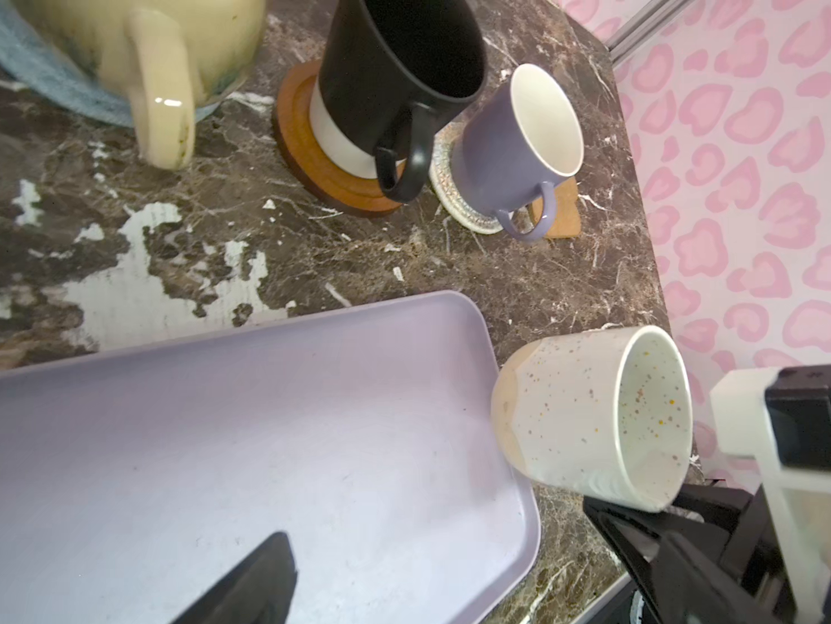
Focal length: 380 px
greater camera distance (the brown wooden disc @ [351, 193], the black mug @ [366, 123])	the brown wooden disc
object width the lavender mug @ [516, 153]	8.6 centimeters
Distance (the brown wooden disc @ [351, 193], the lavender mug @ [516, 153])	12.6 centimeters
